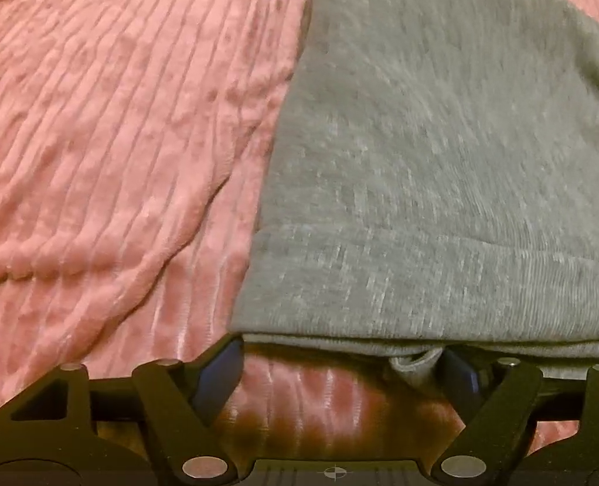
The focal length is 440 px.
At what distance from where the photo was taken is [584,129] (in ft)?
0.606

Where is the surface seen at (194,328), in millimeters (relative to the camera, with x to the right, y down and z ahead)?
(-41, 33, 165)

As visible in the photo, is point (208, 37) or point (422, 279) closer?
point (422, 279)

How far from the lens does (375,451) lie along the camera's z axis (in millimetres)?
154

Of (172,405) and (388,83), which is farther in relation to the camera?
(388,83)

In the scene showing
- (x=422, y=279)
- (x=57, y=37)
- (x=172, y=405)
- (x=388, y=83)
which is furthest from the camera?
(x=57, y=37)

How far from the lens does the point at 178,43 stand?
0.224 meters

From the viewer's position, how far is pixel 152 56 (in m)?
0.219

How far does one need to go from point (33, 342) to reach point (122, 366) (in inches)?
1.62

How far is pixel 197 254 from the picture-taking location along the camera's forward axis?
0.176 m

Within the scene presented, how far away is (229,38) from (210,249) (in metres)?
0.128

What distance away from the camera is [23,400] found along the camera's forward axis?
77 millimetres

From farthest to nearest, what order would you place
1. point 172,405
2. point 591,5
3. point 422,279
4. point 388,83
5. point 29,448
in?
1. point 591,5
2. point 388,83
3. point 422,279
4. point 172,405
5. point 29,448

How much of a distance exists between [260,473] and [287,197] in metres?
0.115

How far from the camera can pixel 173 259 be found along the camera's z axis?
0.572ft

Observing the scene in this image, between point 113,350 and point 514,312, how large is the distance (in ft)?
0.497

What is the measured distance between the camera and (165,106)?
205 millimetres

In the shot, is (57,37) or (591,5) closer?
(57,37)

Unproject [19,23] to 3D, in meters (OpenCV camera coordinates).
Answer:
(-0.192, -0.144, 0.223)

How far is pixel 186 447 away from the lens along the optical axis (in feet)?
0.223

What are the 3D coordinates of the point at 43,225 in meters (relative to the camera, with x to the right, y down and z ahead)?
(-0.115, -0.007, 0.173)

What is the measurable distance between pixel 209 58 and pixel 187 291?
129 mm

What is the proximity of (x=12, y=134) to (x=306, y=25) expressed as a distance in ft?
0.576
